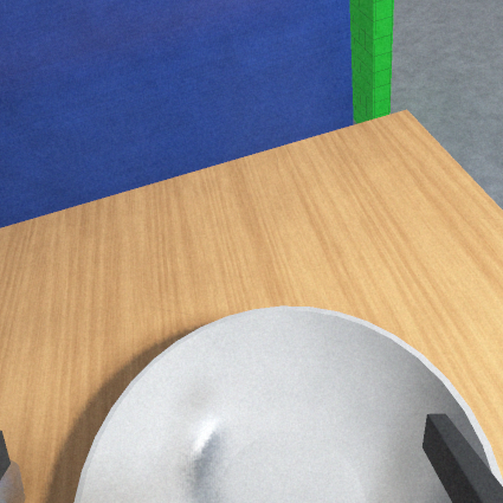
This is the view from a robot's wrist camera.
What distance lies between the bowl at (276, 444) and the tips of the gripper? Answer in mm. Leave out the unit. 142
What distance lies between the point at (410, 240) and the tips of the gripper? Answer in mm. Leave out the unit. 257
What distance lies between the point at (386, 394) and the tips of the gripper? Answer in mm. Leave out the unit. 140
